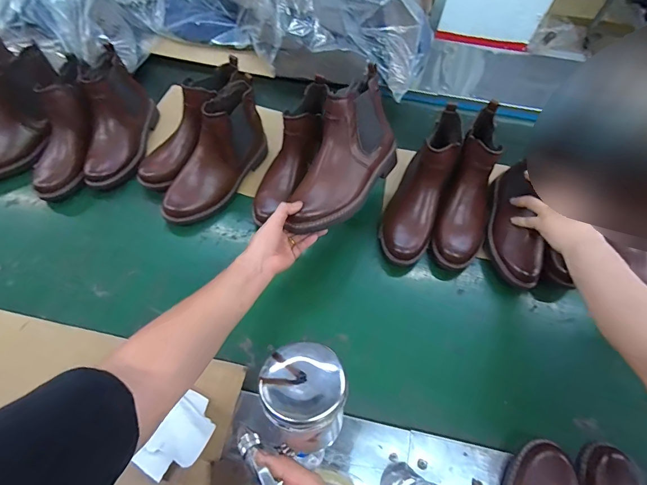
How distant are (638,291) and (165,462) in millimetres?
653

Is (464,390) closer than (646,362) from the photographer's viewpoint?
No

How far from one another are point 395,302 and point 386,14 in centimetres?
62.1

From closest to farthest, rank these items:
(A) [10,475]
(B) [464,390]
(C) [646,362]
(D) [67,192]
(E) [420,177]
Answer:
(A) [10,475] < (C) [646,362] < (B) [464,390] < (E) [420,177] < (D) [67,192]

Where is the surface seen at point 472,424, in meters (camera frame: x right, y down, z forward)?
(0.223, 0.273, 0.551)

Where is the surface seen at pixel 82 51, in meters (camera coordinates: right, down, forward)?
(-0.581, -0.461, 0.887)

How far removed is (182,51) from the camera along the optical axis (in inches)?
36.77

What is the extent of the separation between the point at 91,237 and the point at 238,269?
379 millimetres

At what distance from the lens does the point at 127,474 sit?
0.483 meters

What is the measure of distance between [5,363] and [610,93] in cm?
133.2

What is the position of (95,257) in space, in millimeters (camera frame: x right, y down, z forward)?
(-418, 28, 674)

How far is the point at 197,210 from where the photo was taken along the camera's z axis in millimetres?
718

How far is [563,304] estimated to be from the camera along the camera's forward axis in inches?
26.08

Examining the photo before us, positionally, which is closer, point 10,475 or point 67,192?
point 10,475

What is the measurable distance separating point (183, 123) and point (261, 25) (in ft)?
0.972

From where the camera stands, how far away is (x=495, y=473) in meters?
0.514

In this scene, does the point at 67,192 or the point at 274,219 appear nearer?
the point at 274,219

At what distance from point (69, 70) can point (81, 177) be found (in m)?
0.209

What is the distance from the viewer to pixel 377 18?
0.811 m

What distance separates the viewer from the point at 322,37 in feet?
2.738

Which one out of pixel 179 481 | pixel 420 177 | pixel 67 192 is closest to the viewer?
pixel 179 481

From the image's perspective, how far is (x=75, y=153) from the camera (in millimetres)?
727

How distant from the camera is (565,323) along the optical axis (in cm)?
64.8
